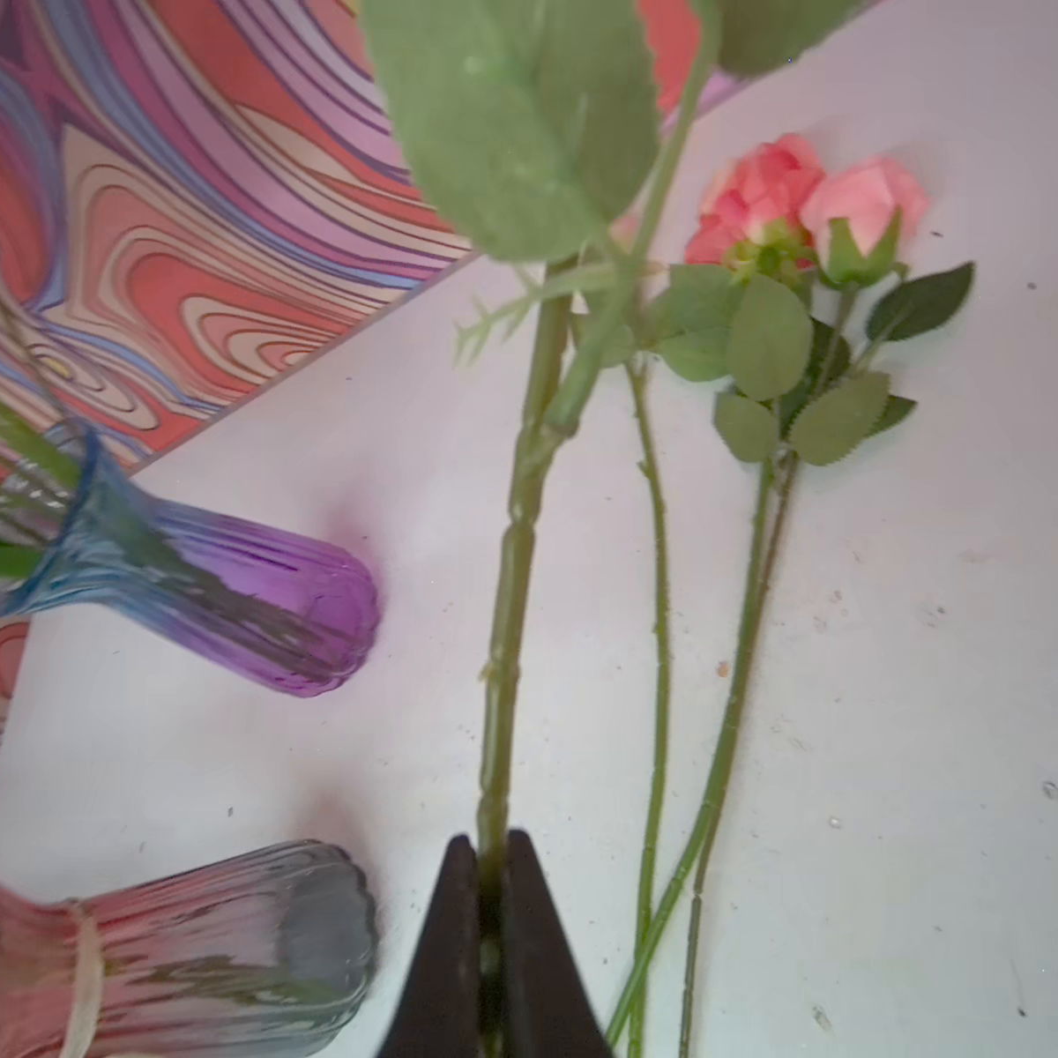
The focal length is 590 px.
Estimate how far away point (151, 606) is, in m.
0.33
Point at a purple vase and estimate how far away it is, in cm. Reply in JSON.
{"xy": [253, 592], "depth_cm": 36.4}
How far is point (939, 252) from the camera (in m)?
0.32
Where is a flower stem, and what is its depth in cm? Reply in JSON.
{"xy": [635, 372], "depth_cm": 39.5}
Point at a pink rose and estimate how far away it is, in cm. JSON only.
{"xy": [753, 196], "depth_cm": 34.1}
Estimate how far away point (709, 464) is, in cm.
35.0
